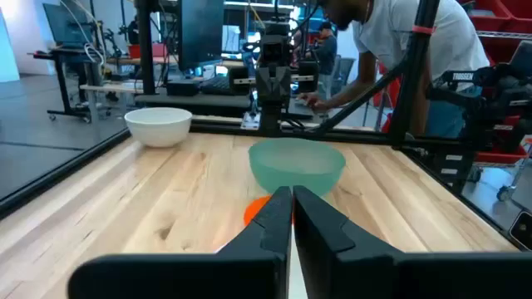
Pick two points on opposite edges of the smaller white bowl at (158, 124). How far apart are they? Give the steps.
Physical size: about 13.2 cm
Opposite edges: (128, 127), (189, 127)
Size in the image = 189 - 128 = 61 px
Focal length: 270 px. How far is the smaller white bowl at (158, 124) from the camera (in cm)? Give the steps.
Depth = focal length * physical size / size in the image = 270 * 13.2 / 61 = 58.4 cm
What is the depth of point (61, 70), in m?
3.530
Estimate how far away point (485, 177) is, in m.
3.066
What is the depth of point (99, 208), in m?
0.402
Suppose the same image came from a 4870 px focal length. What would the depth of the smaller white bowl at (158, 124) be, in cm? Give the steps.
Depth = focal length * physical size / size in the image = 4870 * 13.2 / 61 = 1053.8 cm
